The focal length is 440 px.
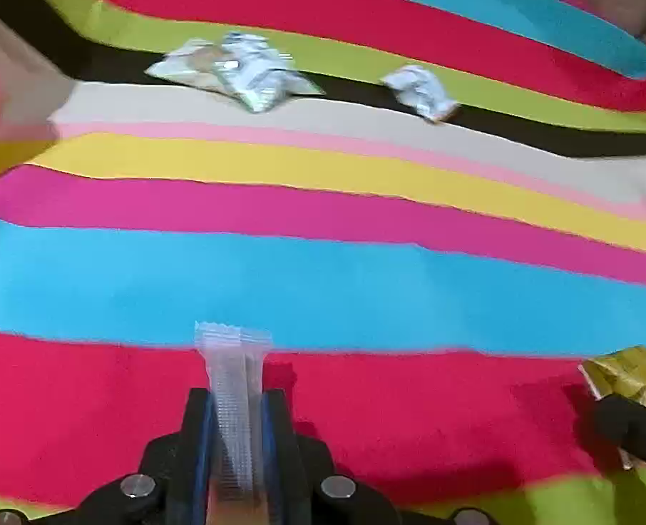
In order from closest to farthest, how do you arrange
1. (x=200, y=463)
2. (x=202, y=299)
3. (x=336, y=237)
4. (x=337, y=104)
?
(x=200, y=463) → (x=202, y=299) → (x=336, y=237) → (x=337, y=104)

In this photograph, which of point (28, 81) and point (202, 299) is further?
point (28, 81)

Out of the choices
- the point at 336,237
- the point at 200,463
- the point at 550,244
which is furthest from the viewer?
the point at 550,244

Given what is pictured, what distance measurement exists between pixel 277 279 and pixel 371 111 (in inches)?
8.10

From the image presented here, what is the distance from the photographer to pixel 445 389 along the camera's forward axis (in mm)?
176

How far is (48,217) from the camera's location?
189 millimetres

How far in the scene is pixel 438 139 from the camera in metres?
0.337

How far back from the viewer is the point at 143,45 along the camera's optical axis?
324mm

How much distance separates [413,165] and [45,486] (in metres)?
0.281

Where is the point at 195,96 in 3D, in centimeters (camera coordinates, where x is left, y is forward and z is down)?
(9.1, 30.6, -12.6)

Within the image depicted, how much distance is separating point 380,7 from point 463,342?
0.340 m

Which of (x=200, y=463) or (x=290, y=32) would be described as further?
(x=290, y=32)

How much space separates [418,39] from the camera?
0.395 metres

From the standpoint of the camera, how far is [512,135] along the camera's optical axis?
38.2cm

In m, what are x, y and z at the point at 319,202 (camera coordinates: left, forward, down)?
(0.002, 0.244, -0.033)

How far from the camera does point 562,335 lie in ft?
0.711

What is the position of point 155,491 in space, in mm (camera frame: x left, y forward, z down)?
(31, 73, 45)

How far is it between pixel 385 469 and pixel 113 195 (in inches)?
7.28

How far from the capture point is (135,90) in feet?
0.971

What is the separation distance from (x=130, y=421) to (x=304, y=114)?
0.823 feet

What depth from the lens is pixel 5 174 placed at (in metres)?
0.201

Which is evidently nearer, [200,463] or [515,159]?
[200,463]

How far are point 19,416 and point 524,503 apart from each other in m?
0.197
